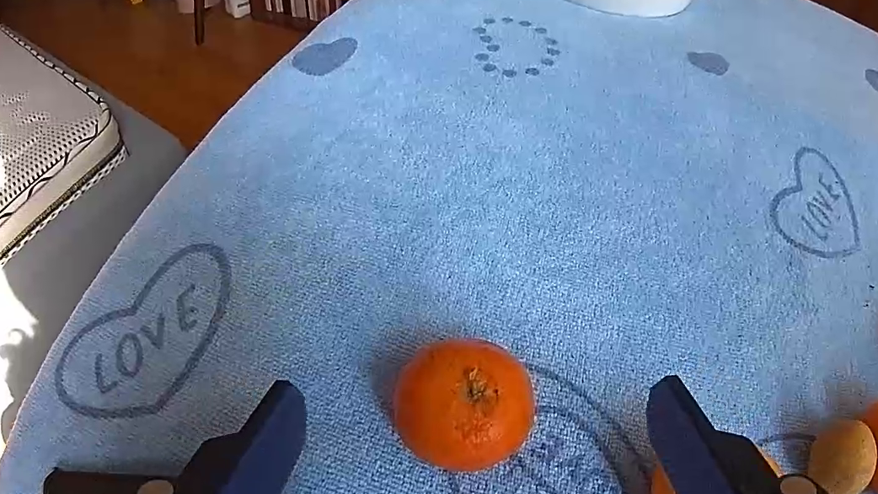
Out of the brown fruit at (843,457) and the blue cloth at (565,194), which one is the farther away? blue cloth
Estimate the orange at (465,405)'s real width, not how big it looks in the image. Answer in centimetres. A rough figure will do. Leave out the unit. 4
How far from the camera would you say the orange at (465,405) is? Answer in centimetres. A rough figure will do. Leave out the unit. 13
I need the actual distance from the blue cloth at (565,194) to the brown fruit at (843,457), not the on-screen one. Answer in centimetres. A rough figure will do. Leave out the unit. 15
